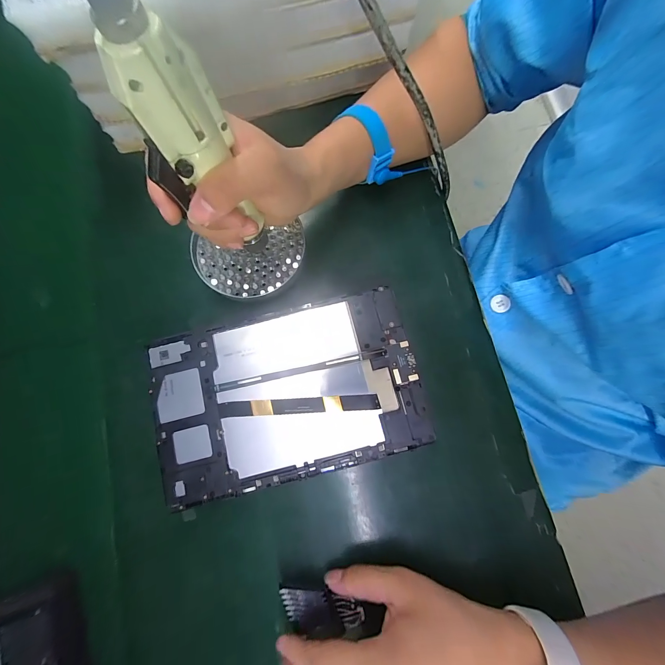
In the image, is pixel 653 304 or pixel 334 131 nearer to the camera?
pixel 653 304

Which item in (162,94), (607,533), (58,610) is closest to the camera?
(162,94)

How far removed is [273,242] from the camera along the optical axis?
12.99 inches

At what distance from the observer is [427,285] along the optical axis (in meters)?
0.339

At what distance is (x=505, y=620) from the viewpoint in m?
0.226

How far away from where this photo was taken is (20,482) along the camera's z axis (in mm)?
311

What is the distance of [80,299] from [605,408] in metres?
0.550

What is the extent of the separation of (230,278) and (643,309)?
33.0 centimetres

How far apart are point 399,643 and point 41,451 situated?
0.367 metres

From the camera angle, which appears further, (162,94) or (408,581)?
(408,581)

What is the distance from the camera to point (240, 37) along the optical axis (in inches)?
11.47

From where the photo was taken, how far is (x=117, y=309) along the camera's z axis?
1.089ft

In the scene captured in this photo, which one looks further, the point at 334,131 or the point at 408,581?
the point at 334,131

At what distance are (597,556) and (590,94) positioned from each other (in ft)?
4.281

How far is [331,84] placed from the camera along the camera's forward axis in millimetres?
357

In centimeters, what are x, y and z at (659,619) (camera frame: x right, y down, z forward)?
(25.0, 21.9, 24.0)

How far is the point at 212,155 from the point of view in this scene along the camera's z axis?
0.612ft

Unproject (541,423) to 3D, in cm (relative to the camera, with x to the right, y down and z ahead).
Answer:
(22.8, 9.9, 34.5)

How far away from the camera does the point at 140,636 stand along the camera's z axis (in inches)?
10.49

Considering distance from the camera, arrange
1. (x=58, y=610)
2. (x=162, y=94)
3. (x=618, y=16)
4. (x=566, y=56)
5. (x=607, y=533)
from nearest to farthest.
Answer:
(x=162, y=94)
(x=618, y=16)
(x=566, y=56)
(x=58, y=610)
(x=607, y=533)

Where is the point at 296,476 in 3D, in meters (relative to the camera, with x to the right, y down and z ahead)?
(-0.031, 0.124, 0.272)

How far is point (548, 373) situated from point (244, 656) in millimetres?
377

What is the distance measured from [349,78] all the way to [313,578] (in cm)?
50.6
